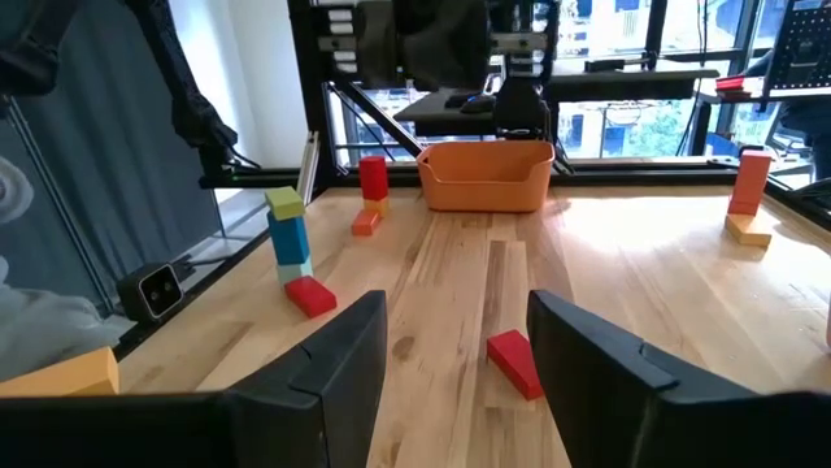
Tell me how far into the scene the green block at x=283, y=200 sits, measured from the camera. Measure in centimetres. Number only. 42.2
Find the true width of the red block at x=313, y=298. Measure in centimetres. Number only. 3.3
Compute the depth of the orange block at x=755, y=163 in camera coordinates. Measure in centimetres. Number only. 52.0
